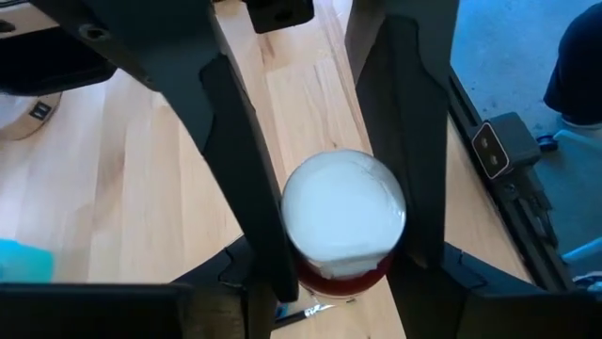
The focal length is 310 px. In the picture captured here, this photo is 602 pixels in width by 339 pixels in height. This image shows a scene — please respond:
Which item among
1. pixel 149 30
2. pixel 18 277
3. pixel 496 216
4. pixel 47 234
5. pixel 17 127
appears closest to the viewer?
pixel 149 30

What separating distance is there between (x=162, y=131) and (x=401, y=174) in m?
0.450

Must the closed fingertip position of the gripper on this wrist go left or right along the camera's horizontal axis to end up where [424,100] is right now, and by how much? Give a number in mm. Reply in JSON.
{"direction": "right", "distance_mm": 18}

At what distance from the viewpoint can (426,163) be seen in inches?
2.86

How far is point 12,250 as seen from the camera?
37.3cm

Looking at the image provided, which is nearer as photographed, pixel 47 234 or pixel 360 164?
pixel 360 164

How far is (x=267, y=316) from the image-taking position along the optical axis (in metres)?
0.078

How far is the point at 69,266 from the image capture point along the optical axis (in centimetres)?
40.6

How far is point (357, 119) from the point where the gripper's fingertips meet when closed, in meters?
0.278

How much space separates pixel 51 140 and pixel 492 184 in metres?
0.665

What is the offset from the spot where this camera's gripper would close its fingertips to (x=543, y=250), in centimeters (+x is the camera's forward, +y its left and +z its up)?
(15.4, -19.9, -4.9)

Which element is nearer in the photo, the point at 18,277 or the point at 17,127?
the point at 18,277

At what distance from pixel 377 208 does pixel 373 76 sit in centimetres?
3.6

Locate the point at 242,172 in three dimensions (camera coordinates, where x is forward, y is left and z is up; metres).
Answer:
(0.069, 0.014, 0.000)

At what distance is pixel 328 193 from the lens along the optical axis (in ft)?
0.233

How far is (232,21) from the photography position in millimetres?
511

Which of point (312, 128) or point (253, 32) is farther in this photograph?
point (253, 32)

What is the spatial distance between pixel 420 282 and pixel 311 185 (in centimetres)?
3.7

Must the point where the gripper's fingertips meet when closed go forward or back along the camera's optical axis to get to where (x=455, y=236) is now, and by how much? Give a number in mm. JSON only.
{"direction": "forward", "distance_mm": 180}

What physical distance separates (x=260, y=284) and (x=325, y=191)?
0.086ft

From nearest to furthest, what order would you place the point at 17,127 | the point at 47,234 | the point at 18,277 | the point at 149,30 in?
the point at 149,30
the point at 18,277
the point at 47,234
the point at 17,127

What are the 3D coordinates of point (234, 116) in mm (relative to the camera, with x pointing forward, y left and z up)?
(67, 15, 12)

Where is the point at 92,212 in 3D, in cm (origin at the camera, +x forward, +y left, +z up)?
(43.1, 30.2, -5.7)

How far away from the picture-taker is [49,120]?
547mm

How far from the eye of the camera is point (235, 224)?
360 mm

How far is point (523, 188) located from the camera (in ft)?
0.857

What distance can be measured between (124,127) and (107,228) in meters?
0.164
